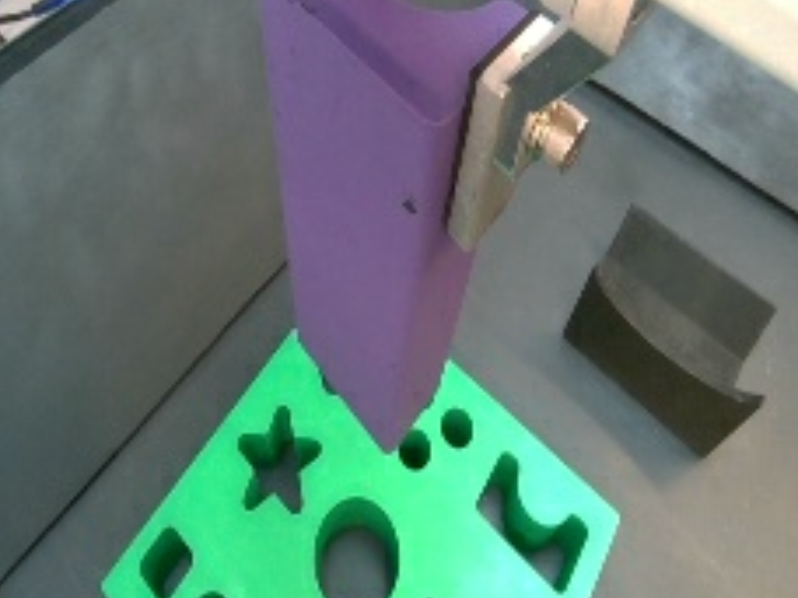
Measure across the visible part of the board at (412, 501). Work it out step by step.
Real size ≈ 28.2 cm
Opposite edges: (162, 501), (603, 501)
Size in pixels = 603 − 162 = 441 px
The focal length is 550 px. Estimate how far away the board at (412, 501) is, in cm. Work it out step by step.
Depth = focal length × real size / size in pixels = 550 × 28.2 / 441 = 35.2 cm
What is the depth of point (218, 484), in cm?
35.5
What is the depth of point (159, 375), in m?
0.428
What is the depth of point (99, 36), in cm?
40.2
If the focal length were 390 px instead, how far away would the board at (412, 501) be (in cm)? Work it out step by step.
Depth = focal length × real size / size in pixels = 390 × 28.2 / 441 = 24.9 cm
